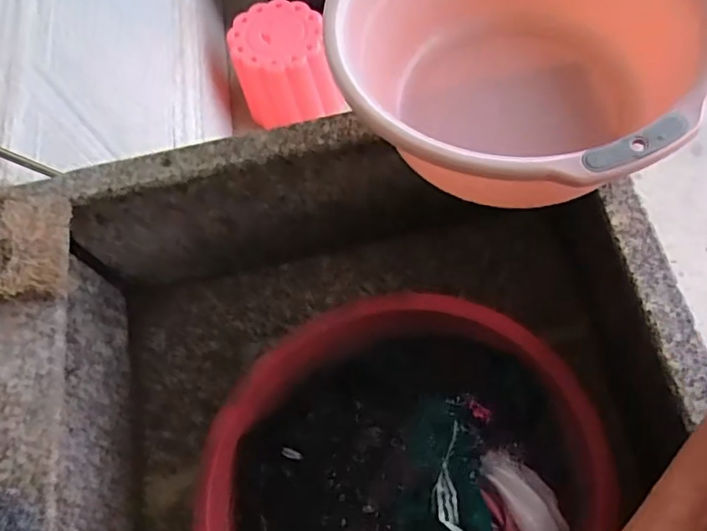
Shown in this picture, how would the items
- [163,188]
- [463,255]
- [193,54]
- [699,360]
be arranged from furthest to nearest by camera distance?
[193,54]
[463,255]
[163,188]
[699,360]

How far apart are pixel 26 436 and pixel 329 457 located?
25.1 cm

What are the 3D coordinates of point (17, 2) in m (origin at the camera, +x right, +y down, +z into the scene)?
(-0.364, -0.289, 0.741)

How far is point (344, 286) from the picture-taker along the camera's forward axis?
75.0 centimetres

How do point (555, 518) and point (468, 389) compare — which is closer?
point (555, 518)

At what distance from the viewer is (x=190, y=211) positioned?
675mm

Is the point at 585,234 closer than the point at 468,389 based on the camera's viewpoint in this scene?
No

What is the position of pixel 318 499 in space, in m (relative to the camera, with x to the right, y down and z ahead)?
(-0.030, 0.224, 0.555)

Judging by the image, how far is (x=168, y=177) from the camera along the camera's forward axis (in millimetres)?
610

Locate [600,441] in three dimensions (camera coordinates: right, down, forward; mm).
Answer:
(225, 160, 494)

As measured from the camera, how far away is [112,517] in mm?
629

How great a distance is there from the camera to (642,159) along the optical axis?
1.281ft

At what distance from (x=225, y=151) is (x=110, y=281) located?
0.255m

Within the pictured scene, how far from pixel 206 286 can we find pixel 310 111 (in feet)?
2.410

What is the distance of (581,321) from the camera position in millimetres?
651

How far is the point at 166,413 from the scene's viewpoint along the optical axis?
0.723m

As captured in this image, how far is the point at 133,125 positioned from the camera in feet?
3.154

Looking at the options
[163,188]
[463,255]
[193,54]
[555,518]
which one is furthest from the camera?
[193,54]

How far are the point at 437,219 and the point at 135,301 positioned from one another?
1.273ft

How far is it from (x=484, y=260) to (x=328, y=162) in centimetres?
23.5

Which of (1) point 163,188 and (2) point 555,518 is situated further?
(1) point 163,188

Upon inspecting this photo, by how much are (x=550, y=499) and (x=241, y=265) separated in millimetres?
472

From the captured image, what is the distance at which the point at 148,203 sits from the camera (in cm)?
65.1
